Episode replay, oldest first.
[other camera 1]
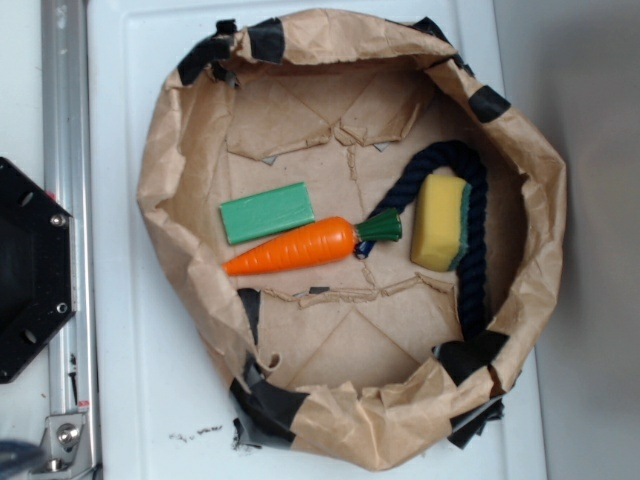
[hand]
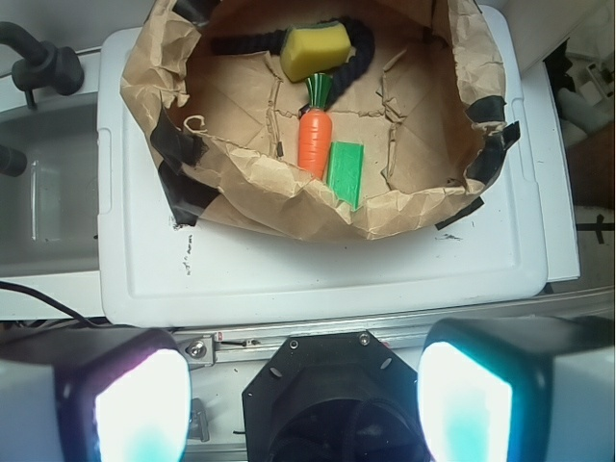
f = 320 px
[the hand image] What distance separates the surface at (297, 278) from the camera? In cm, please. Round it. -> around 29 cm
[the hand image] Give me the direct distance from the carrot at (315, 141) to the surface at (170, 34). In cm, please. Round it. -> around 13 cm
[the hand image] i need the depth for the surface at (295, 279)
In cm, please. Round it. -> around 29 cm
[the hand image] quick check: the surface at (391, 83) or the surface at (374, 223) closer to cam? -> the surface at (374, 223)
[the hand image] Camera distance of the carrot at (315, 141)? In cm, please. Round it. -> around 27 cm
